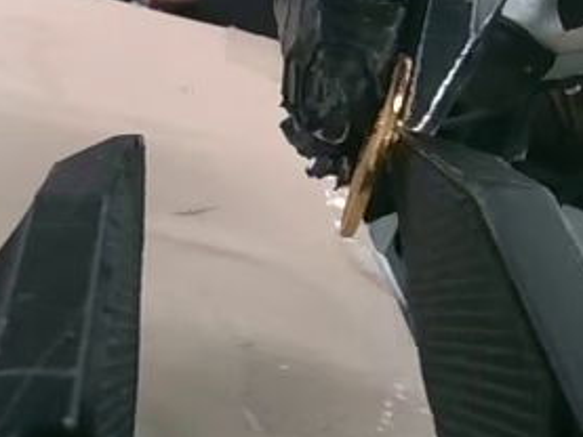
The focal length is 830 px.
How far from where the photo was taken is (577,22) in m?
0.347

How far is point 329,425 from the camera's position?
0.327 meters

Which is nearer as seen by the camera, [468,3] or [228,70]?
[468,3]

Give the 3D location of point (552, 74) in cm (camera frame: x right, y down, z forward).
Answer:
(11.3, -6.4, 37.6)

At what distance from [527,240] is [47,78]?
1.525 feet

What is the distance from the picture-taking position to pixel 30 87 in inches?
18.85

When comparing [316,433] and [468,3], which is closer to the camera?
[468,3]

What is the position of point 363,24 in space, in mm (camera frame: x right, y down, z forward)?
(9, -24, 103)

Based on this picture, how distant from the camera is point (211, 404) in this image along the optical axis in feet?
1.026

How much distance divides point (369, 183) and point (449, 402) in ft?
0.090

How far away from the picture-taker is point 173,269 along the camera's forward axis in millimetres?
374

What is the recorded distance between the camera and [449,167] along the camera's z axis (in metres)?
0.096

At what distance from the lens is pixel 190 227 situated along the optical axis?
0.409 m

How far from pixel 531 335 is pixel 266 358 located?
28.5 centimetres

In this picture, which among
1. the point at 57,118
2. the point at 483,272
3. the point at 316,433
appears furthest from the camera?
the point at 57,118

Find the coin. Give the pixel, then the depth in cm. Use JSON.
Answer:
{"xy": [371, 173], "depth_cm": 10.0}

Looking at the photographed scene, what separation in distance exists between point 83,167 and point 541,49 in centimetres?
31.0

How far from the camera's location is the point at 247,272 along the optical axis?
0.393 meters
